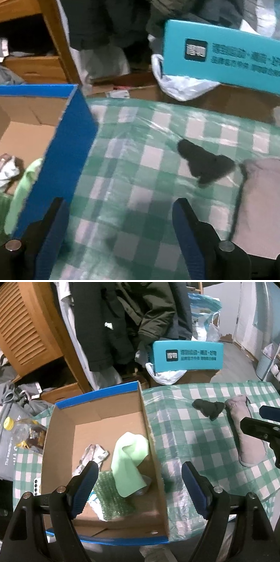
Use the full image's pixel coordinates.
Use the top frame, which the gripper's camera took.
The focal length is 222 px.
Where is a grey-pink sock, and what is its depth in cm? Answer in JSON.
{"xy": [263, 195], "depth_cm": 24.4}
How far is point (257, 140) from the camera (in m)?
0.323
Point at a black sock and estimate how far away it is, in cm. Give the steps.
Location: (205, 163)
Edges: (196, 178), (208, 150)
Size in pixels = √((208 − 196)² + (178 − 150)²) = 30 px
Actual size ≈ 4.3 cm
Depth = focal length × actual size / size in pixels = 222 × 4.3 / 30 = 31.8 cm
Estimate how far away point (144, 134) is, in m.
0.360
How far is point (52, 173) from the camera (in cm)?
26.4
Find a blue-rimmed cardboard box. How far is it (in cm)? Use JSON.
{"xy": [72, 144], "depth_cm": 31.0}
